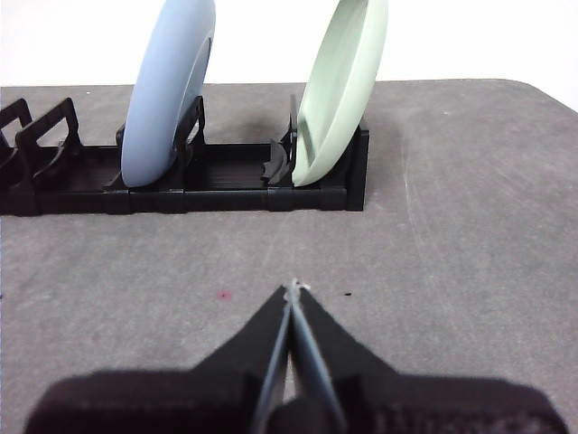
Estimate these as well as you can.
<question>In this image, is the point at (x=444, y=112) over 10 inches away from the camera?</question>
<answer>Yes.</answer>
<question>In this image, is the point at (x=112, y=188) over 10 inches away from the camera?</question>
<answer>Yes.</answer>
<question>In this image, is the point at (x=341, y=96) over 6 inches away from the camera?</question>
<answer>Yes.</answer>
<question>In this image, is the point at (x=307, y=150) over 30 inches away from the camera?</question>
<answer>No.</answer>
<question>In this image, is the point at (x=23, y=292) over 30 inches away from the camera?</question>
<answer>No.</answer>
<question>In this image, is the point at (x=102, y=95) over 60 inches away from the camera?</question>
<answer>No.</answer>
